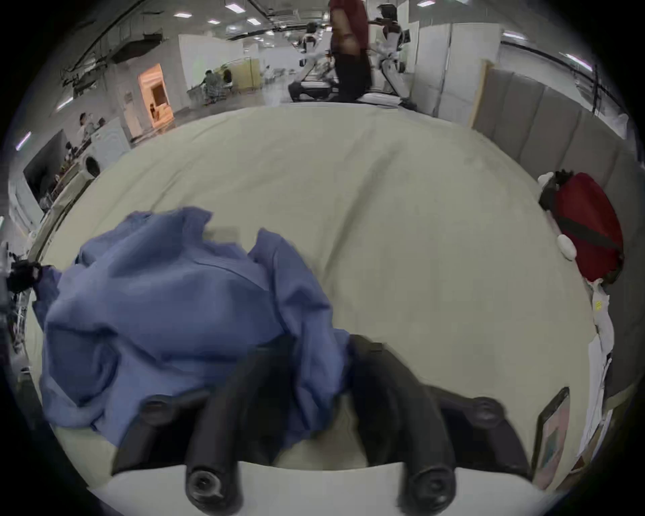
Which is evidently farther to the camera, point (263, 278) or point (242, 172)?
point (242, 172)

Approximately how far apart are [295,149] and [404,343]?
0.29 m

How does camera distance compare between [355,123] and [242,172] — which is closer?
[242,172]

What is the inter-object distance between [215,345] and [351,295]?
97 millimetres

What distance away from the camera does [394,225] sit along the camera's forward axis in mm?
167

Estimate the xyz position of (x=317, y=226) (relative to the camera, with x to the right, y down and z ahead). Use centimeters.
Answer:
(-0.4, -2.8, 16.5)

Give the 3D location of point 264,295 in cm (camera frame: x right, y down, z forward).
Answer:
(-3.2, 2.1, 10.0)

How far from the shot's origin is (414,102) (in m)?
1.49

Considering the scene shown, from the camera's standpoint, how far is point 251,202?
18.8cm

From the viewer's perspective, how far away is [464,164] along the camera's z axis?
0.881ft

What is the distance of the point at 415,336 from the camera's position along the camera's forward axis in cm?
11.0

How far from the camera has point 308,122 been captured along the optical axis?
36.2cm

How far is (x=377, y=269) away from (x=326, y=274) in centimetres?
3.8

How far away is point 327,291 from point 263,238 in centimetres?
5.6

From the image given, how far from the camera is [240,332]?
0.340ft

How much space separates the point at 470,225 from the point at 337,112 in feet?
1.54

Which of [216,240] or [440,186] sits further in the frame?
[440,186]

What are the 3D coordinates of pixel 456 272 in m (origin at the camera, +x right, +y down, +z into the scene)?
(0.115, 0.012, 0.137)

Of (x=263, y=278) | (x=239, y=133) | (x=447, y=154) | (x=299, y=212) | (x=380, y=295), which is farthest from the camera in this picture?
(x=239, y=133)

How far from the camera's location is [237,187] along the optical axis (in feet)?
0.68

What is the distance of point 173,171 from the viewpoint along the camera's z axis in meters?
0.26

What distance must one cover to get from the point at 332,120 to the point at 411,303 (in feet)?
1.45

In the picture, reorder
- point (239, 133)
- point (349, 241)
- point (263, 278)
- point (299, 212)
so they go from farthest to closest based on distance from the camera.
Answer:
point (239, 133) > point (299, 212) > point (349, 241) > point (263, 278)
